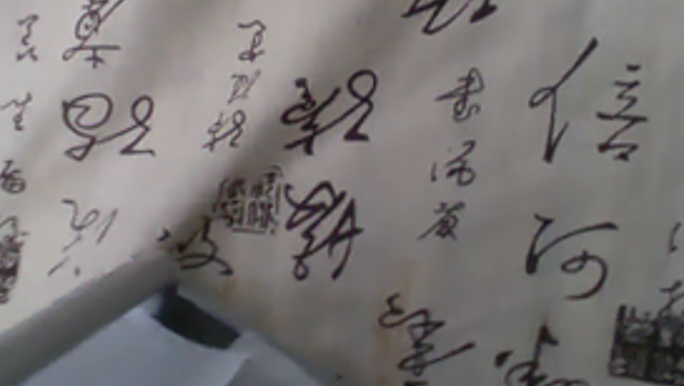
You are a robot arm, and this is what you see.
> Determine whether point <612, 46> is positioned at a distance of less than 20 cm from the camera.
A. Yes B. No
B.
